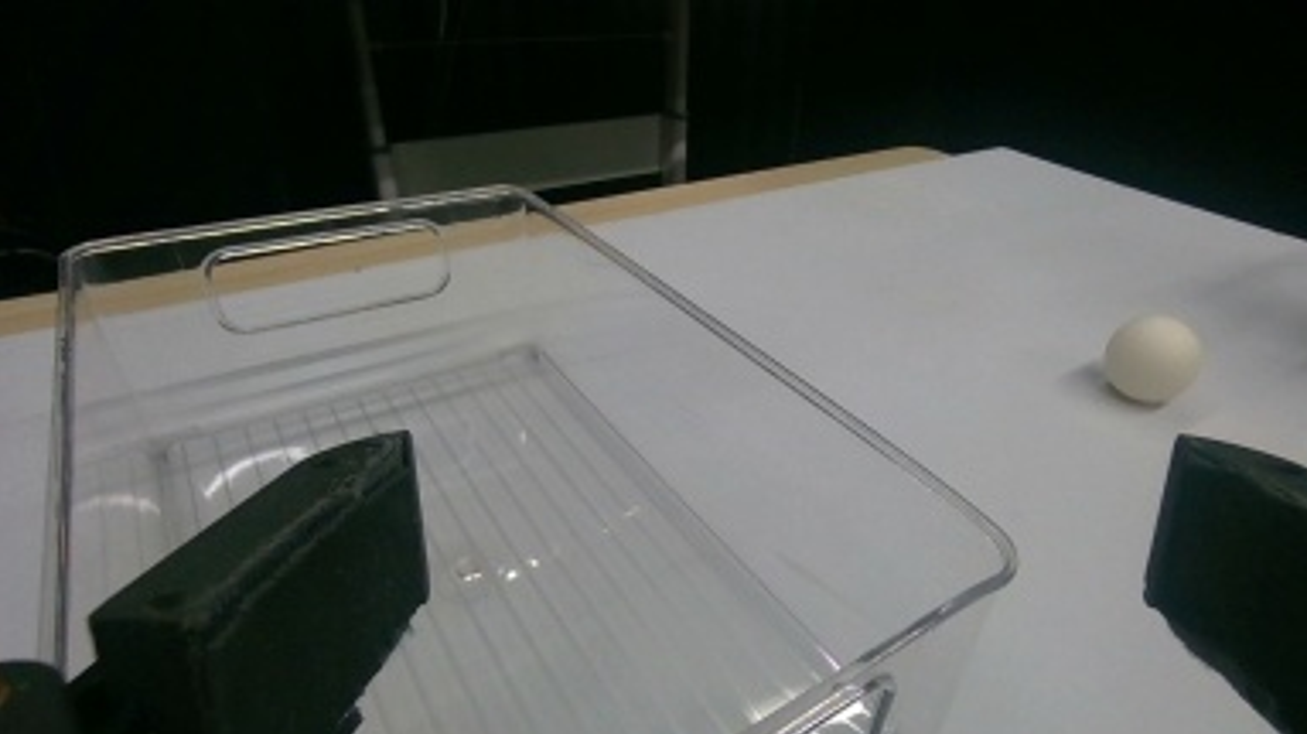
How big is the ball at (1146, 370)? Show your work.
True size ≈ 4.0 cm
Endpoints: (1132, 399), (1172, 320)
Size in pixels = √((1172 − 1132)² + (399 − 320)²) = 89 px
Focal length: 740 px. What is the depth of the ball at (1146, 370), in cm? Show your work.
Distance = focal length × true size ÷ size in pixels = 740 × 4.0 ÷ 89 = 33.3 cm
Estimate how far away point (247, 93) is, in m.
1.03
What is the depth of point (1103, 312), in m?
0.43
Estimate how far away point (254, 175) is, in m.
1.08
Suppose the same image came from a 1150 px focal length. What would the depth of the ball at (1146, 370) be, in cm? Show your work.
Distance = focal length × true size ÷ size in pixels = 1150 × 4.0 ÷ 89 = 51.7 cm
